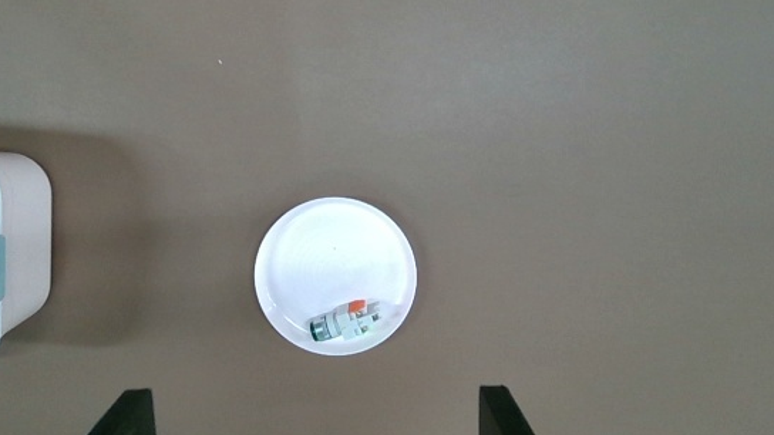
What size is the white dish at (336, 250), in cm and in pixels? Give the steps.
Real span ≈ 18.4 cm
Edges: (255, 276), (416, 276)
Span in pixels = 416 - 255 = 161 px
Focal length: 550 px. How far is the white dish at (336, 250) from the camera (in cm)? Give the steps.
Depth = focal length · real span / span in pixels = 550 · 18.4 / 161 = 62.9 cm
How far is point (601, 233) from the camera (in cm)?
62.7
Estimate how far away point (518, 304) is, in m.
0.640
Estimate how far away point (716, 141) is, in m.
0.611
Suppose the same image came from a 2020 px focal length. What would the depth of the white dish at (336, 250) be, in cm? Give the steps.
Depth = focal length · real span / span in pixels = 2020 · 18.4 / 161 = 230.9 cm
